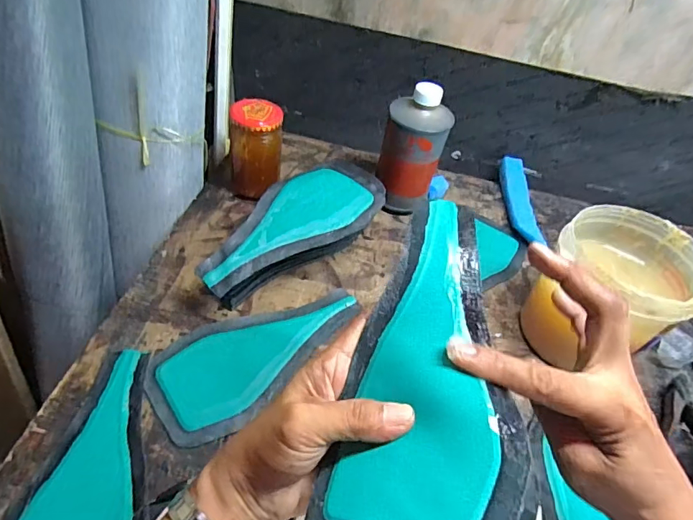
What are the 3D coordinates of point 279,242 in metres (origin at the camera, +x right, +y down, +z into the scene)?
(-0.066, -0.017, 0.450)

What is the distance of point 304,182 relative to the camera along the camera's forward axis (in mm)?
503

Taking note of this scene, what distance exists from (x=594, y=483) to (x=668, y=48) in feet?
1.81

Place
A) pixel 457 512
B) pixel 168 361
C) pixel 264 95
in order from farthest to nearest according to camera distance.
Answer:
pixel 264 95, pixel 168 361, pixel 457 512

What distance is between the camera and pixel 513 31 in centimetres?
58.5

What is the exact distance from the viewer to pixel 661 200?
68.1cm

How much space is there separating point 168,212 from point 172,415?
258 millimetres

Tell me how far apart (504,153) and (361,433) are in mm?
563

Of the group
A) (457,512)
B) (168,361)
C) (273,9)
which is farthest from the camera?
(273,9)

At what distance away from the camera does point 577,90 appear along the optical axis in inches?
23.79

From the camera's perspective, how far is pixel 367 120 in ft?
2.31

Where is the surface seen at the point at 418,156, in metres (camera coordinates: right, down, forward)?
(0.083, -0.120, 0.536)

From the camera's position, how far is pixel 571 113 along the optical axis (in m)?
0.63

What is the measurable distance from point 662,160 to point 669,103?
9.3 centimetres

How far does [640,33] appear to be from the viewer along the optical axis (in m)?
0.56

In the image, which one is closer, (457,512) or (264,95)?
(457,512)

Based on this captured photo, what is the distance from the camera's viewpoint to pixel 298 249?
456mm

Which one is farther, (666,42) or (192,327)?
(666,42)

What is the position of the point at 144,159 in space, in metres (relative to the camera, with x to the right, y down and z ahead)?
(-0.223, -0.111, 0.496)

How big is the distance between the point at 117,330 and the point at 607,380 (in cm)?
39.3

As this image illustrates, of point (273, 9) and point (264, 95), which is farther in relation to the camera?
point (264, 95)

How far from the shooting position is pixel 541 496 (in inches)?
14.00

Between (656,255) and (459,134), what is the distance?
331 mm
